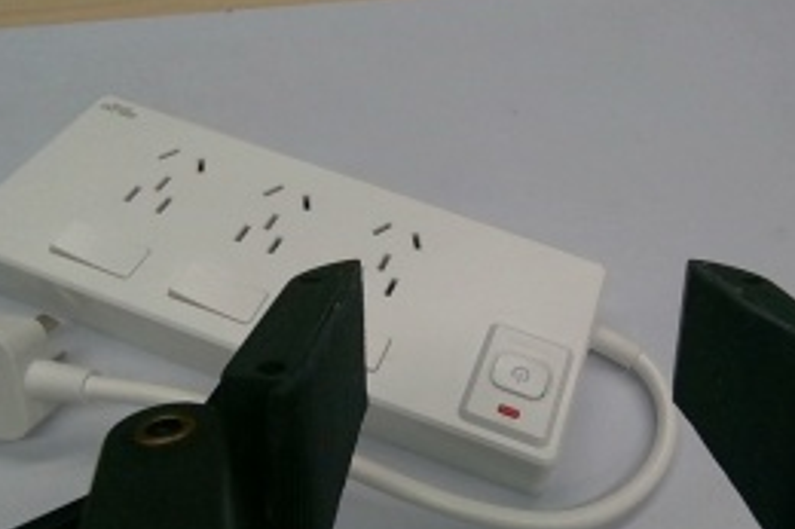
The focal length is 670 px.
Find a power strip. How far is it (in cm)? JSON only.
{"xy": [154, 221], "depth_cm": 23.4}
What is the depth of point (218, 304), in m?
0.216
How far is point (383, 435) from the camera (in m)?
0.220
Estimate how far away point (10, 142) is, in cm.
28.0
